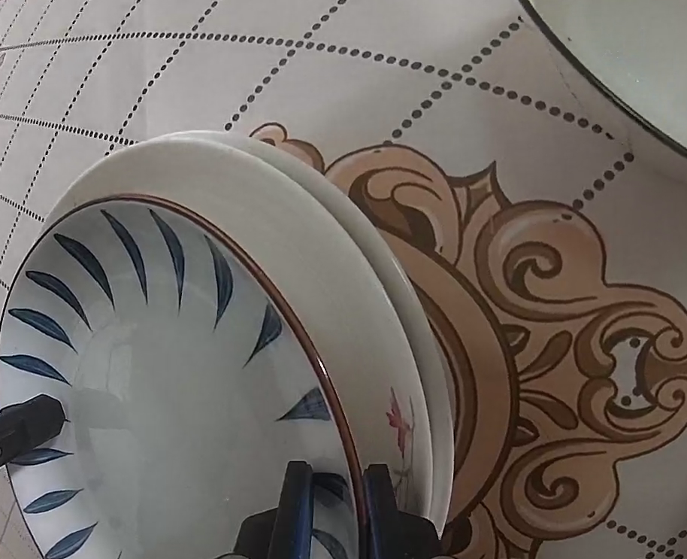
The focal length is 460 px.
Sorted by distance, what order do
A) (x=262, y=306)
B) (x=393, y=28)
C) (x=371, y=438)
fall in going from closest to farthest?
1. (x=371, y=438)
2. (x=262, y=306)
3. (x=393, y=28)

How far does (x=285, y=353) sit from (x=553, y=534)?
0.106m

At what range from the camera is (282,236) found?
0.108 meters

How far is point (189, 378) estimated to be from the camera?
5.47 inches

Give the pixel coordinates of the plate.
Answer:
(172, 404)

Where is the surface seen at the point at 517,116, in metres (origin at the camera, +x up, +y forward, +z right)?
(0.051, 0.130, 0.053)

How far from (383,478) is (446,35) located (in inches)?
5.30

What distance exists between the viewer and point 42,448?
0.158 metres

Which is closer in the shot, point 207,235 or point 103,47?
point 207,235

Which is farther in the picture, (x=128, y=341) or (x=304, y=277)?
(x=128, y=341)

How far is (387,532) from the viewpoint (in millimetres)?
80

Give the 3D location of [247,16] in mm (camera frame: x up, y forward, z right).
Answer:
(110, 168, -38)

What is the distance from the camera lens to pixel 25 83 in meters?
0.242

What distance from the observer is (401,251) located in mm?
146

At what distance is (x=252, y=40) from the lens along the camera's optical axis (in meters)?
0.167

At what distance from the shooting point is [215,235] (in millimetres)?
110

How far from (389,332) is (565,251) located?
6.4 centimetres

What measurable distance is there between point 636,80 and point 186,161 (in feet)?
0.447
